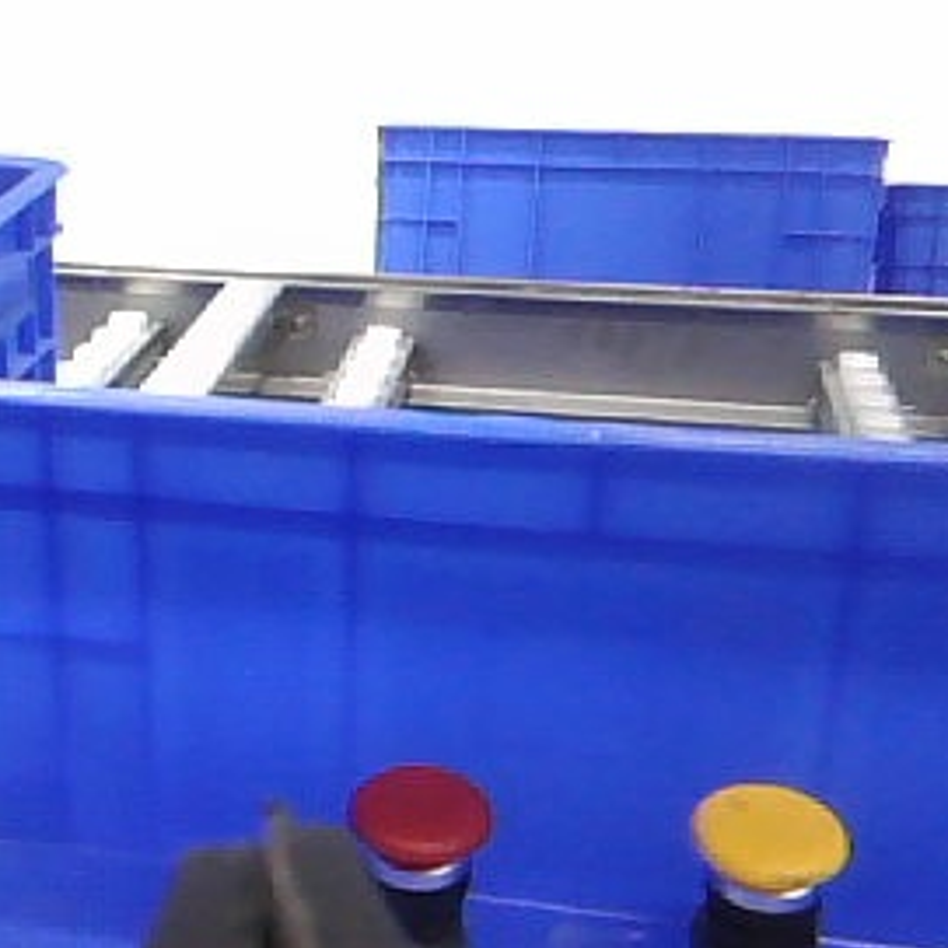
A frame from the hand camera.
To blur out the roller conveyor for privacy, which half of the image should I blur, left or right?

right

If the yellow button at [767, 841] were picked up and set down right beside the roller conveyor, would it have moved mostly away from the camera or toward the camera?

away from the camera

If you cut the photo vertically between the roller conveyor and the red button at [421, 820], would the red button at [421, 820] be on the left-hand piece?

yes

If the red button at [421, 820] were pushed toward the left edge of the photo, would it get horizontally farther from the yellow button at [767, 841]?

yes

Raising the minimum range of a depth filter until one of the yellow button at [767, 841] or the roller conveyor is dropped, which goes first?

the yellow button

